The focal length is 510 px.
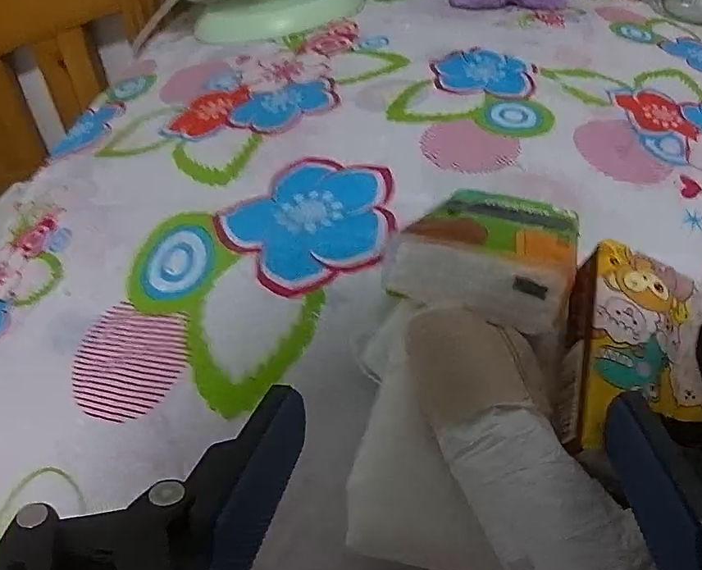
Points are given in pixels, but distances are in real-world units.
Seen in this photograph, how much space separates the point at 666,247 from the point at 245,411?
18.8cm

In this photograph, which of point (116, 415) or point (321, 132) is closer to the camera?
point (116, 415)

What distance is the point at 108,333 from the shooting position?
204 mm

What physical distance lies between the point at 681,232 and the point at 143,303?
0.25m

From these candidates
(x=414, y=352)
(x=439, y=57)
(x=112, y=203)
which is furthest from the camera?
(x=439, y=57)

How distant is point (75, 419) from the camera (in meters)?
0.18

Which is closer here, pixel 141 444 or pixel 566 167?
pixel 141 444

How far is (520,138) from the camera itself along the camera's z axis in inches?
10.23

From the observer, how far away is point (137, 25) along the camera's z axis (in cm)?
52.9

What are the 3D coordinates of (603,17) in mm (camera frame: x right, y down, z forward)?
(234, -262, 395)

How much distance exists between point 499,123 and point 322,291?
0.15 m

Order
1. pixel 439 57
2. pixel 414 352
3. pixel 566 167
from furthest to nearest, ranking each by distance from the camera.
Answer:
pixel 439 57, pixel 566 167, pixel 414 352

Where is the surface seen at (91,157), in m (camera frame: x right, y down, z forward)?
(-0.184, -0.084, 0.310)

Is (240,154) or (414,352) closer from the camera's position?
(414,352)

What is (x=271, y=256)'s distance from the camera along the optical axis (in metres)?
0.22

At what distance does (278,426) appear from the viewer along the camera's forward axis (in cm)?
10.6

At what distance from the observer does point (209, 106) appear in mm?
332

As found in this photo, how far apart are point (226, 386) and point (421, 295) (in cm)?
8.1

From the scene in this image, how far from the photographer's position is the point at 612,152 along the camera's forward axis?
243 mm

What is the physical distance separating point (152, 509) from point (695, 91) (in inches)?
15.57

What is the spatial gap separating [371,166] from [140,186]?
13.6cm

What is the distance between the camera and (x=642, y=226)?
0.667 feet

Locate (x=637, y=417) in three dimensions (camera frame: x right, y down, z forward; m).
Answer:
(0.055, 0.027, 0.086)
